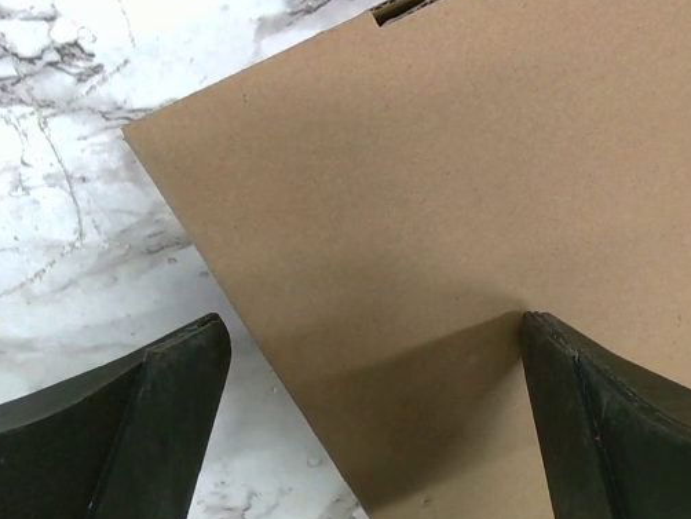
- jaw tip to the cardboard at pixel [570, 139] distance (meters): 0.073
